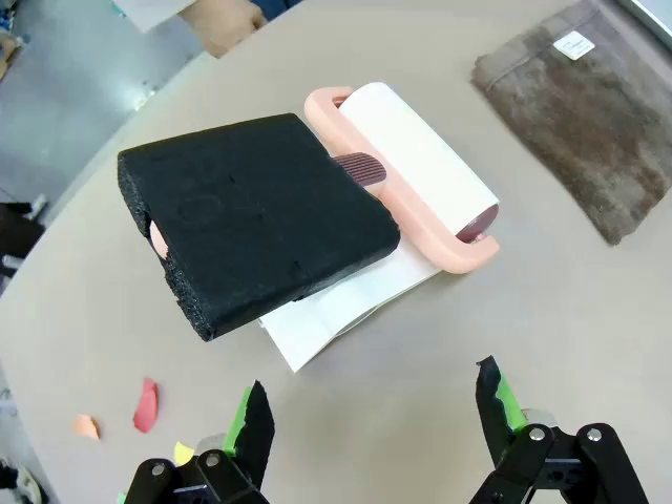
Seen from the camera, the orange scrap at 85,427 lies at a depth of 26.8 cm.
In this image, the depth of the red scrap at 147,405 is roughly 25.9 cm.
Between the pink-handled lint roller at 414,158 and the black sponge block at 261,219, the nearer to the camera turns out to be the black sponge block.
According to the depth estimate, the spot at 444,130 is 25.0 cm from the camera.
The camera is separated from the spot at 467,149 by 24.5 cm.
